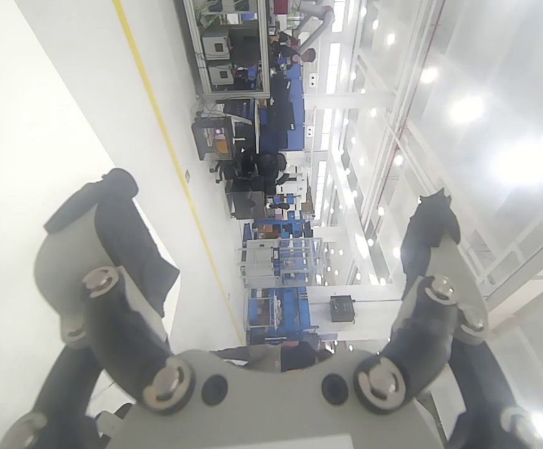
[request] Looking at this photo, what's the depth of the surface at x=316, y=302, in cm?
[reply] ~682 cm
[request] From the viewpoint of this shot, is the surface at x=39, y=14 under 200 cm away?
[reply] Yep
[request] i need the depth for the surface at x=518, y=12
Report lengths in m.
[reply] ~3.23 m
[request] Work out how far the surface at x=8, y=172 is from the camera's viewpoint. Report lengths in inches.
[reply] ~14 in
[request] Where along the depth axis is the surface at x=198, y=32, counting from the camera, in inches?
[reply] ~108 in
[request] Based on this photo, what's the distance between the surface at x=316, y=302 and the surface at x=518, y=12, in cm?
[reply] ~621 cm
